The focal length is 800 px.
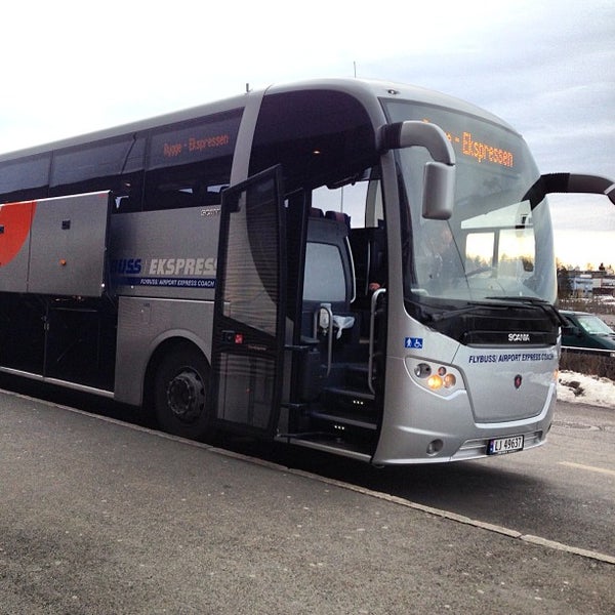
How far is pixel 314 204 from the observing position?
7023mm

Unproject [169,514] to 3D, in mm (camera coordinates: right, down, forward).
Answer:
(-909, 1362, 5250)

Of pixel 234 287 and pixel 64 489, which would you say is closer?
pixel 64 489

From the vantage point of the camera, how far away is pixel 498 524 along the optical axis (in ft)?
19.1

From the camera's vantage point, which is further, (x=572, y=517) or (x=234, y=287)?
(x=234, y=287)

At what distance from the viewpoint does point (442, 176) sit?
5.66 metres

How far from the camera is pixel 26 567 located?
168 inches

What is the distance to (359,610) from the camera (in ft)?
12.8

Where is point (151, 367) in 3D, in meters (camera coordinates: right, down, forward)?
(-1.67, 0.64, 8.51)

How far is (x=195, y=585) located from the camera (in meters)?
4.10

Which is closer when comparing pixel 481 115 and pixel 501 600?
pixel 501 600

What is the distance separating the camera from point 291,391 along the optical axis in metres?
6.86

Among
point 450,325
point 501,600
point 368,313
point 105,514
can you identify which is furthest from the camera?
point 368,313

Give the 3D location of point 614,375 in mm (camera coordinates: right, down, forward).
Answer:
(5789, 1285, 15016)

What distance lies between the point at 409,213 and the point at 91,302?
466 centimetres

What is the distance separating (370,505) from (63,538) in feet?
7.01

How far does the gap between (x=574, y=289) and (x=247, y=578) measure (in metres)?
51.1

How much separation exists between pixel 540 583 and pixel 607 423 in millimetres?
7501

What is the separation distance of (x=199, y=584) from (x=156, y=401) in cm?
450

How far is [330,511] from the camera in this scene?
553 cm

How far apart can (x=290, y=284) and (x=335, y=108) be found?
1547mm

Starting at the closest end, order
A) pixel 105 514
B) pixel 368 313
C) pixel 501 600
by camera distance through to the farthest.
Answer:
pixel 501 600
pixel 105 514
pixel 368 313

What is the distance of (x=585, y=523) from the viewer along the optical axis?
5.91m
